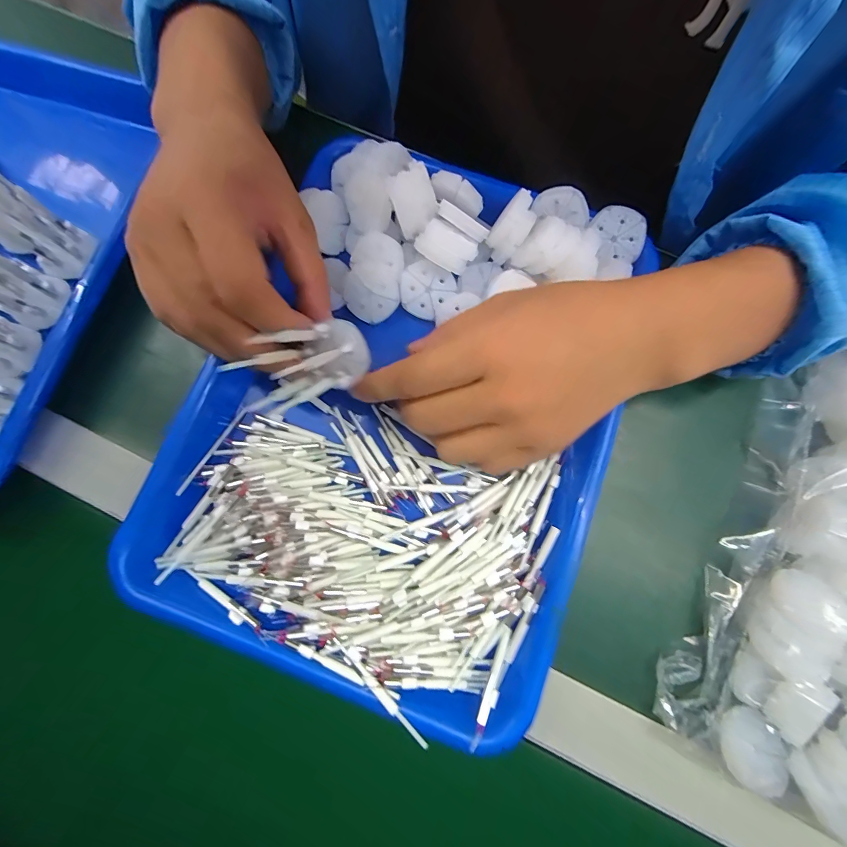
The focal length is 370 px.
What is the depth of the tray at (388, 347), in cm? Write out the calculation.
Endpoints: (514, 185), (297, 677)
Physical size ≈ 33.5 cm
Size in the image = √((514 − 297)² + (677 − 185)²) = 538 px
Depth = focal length × physical size / size in the image = 370 × 33.5 / 538 = 23.0 cm
